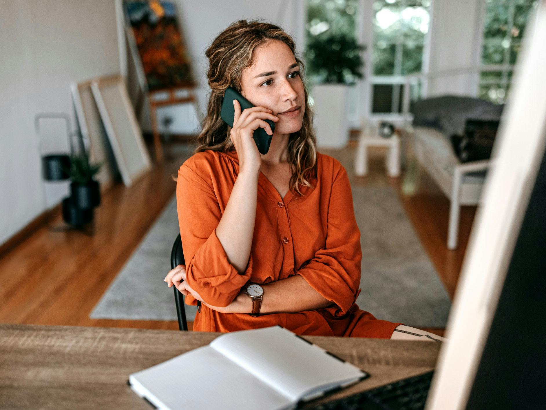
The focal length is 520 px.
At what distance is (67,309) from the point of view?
2.42 m

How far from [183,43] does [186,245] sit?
5.42 m

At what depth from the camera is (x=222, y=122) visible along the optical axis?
147cm

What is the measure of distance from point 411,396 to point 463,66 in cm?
665

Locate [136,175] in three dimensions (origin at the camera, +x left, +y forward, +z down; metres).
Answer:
(1.26, 4.78, -0.27)

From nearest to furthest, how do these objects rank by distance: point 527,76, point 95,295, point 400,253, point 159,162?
point 527,76
point 95,295
point 400,253
point 159,162

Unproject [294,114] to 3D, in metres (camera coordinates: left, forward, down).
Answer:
(-0.05, 1.34, -0.23)

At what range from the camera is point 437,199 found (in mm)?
4262

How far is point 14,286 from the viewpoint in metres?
2.62

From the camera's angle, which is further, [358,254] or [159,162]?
[159,162]

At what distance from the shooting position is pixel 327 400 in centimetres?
71

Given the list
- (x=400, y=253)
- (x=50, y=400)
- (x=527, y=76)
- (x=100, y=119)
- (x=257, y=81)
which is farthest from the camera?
(x=100, y=119)

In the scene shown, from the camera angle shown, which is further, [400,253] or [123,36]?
[123,36]

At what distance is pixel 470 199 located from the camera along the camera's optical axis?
3.09 m

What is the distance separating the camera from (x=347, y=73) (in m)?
6.54

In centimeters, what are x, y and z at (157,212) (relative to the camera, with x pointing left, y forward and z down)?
(87, 390, 6)

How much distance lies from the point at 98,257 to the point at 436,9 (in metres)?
5.29

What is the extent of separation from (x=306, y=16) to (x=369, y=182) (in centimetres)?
282

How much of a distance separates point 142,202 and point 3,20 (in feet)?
5.35

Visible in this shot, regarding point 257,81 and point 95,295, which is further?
point 95,295

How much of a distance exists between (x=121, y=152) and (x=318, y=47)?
9.41 ft

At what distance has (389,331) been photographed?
1.25 m

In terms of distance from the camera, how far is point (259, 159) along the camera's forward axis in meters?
1.21
